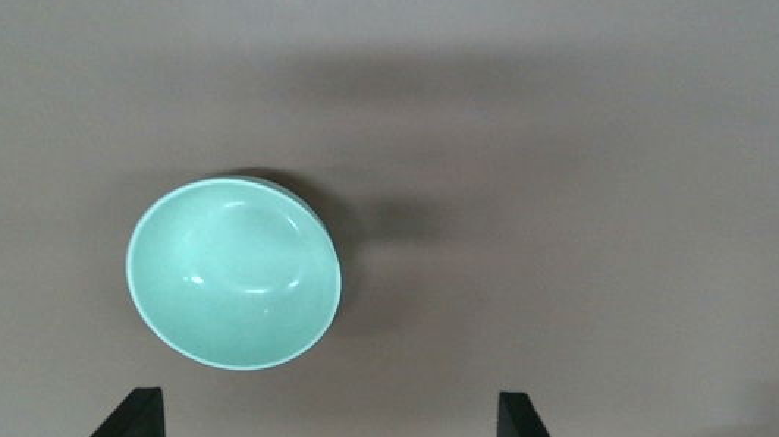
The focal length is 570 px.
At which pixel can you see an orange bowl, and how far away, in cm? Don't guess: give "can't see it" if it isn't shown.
can't see it

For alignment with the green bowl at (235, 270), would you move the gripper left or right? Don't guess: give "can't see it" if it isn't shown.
Left

